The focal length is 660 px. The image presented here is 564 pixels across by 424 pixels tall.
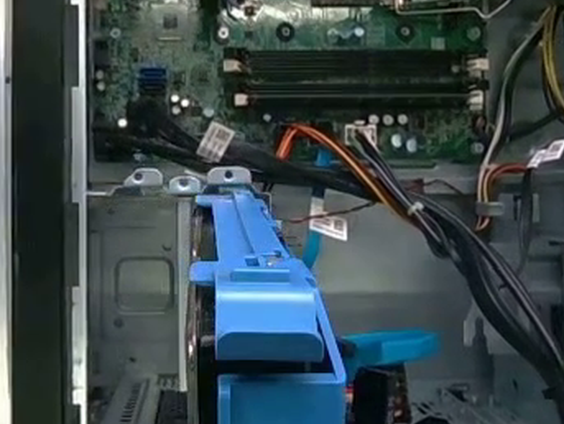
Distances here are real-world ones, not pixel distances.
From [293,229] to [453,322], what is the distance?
0.450ft

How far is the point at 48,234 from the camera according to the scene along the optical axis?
235 millimetres

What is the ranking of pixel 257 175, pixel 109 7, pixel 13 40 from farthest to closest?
pixel 109 7
pixel 257 175
pixel 13 40

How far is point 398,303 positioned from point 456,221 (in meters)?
0.097

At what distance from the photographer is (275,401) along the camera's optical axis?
4.24 inches

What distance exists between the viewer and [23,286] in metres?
0.233

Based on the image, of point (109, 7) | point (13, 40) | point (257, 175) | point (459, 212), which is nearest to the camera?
point (13, 40)

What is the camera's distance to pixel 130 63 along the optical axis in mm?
388

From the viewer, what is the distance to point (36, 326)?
9.23 inches

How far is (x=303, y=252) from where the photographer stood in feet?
1.229

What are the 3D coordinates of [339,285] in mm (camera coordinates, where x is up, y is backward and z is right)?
(-46, -427, 36)

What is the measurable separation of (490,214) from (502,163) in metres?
0.049

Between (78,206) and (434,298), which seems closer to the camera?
(78,206)

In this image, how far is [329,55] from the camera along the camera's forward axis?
0.399 metres

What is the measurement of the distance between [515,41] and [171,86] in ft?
0.725

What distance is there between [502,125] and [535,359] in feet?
0.531

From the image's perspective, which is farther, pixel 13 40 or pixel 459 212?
pixel 459 212

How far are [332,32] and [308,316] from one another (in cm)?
32.5

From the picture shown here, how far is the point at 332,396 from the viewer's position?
109mm

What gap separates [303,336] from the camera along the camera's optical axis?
0.106 m

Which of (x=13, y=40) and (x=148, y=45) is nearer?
(x=13, y=40)

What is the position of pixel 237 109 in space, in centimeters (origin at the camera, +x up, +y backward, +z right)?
(6.3, -39.7, -2.7)

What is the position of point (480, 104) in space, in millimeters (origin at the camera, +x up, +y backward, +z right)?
(67, -412, 121)
